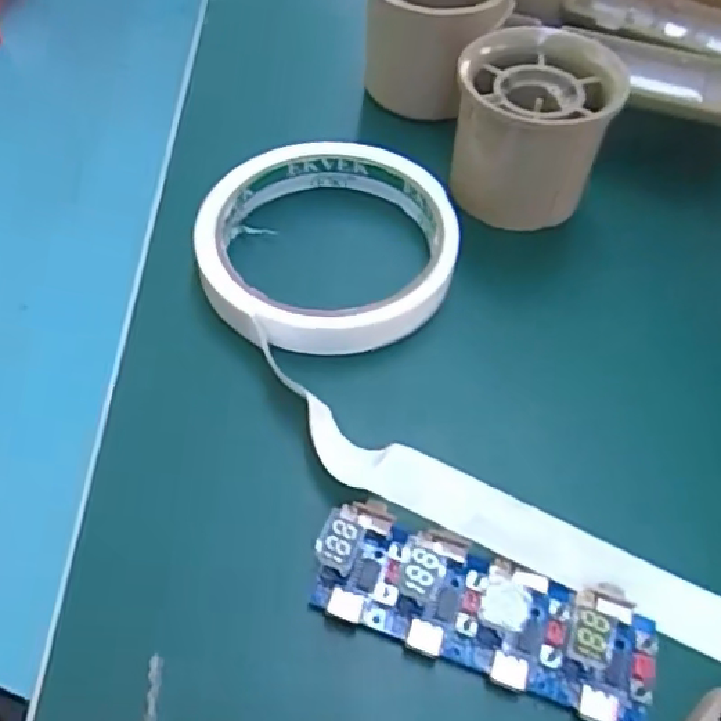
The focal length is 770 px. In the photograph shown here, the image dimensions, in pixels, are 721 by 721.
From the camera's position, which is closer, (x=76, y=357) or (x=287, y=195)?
(x=287, y=195)

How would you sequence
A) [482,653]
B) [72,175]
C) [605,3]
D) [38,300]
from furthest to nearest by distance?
[38,300] → [72,175] → [605,3] → [482,653]

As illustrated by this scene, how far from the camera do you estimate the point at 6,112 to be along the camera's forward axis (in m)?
1.553

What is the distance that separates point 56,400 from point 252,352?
1846mm

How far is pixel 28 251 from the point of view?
1816 millimetres

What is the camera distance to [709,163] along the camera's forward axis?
31.0 cm

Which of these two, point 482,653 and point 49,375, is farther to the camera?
point 49,375

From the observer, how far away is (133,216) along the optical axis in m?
1.720

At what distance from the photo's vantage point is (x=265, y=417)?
9.77 inches

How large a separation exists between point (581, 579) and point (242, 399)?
115 mm

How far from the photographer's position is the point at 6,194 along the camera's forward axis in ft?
5.640

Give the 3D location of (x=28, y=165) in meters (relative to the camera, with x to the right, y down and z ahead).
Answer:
(-0.747, -0.438, 1.660)

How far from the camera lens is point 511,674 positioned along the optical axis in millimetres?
201

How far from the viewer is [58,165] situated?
5.413ft

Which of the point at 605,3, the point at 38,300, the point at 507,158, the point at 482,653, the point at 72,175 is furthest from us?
the point at 38,300

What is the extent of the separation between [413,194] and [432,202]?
13mm

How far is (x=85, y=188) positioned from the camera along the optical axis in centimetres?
169.4

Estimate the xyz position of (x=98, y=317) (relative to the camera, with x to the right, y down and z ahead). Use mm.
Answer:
(-655, -107, 1877)

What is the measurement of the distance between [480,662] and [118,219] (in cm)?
168.0

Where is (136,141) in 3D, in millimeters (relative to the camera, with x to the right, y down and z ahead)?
(-530, -515, 1761)

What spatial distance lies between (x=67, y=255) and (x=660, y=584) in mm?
1816

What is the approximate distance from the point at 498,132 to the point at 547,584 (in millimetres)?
153

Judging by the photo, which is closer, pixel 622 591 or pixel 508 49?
pixel 622 591
